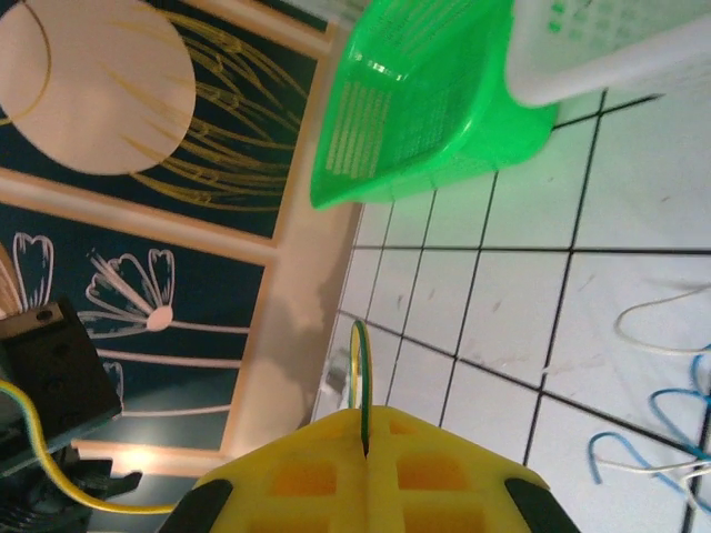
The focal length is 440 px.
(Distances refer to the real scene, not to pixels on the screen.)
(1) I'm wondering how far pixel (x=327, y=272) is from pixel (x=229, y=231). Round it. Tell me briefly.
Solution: I get 0.17 meters.
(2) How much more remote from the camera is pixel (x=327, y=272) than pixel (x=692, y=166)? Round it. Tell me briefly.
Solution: Pixel (x=327, y=272) sits 0.50 meters further back.
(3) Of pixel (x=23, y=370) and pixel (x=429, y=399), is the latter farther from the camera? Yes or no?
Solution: yes
